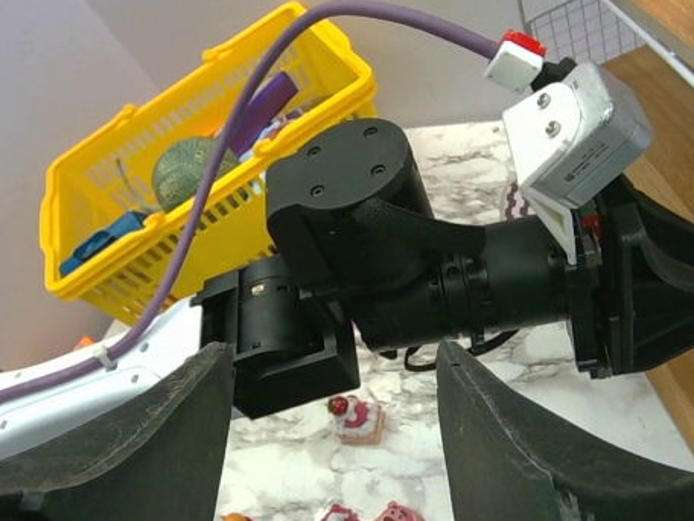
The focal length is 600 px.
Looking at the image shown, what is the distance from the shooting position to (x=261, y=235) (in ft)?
2.465

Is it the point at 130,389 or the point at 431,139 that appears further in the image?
the point at 431,139

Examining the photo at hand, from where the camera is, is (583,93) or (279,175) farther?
(279,175)

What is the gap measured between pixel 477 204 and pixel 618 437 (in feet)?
1.199

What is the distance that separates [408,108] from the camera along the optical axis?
3.167ft

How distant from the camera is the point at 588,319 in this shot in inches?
10.90

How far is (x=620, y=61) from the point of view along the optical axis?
19.34 inches

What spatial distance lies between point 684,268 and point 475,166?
0.603 m

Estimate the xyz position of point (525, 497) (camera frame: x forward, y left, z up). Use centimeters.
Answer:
(6.8, -2.1, -2.8)

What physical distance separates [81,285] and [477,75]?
602 millimetres

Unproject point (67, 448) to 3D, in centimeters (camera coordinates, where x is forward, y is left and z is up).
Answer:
(8.3, 3.9, -2.6)

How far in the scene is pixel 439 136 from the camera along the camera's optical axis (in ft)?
3.083

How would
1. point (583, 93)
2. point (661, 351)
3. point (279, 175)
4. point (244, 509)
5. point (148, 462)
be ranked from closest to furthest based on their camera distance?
point (148, 462) < point (583, 93) < point (279, 175) < point (661, 351) < point (244, 509)

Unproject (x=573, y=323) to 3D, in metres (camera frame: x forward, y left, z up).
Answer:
(0.281, -0.107, -0.030)

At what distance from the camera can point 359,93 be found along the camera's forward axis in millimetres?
664

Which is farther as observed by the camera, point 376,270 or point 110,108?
point 110,108

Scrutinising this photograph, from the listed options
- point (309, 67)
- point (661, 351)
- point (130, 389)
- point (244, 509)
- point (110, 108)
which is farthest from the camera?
point (110, 108)

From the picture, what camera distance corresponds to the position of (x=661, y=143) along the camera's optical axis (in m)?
0.417

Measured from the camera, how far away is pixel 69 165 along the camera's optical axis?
89.6 centimetres

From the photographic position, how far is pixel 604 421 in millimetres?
562

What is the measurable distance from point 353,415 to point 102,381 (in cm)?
34.4

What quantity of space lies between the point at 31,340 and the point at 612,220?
0.913m

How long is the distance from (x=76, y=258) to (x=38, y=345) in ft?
1.103
